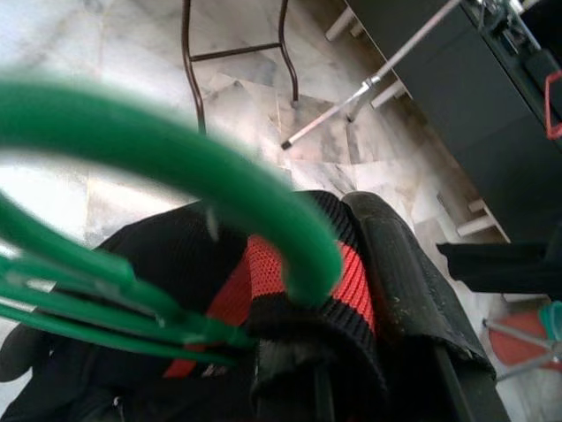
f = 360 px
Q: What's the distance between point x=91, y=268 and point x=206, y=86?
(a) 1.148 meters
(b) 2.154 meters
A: a
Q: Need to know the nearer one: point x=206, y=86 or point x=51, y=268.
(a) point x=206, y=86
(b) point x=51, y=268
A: b
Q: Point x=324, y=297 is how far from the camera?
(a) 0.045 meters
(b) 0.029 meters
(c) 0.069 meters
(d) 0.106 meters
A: c
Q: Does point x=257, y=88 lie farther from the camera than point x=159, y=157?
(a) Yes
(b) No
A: a
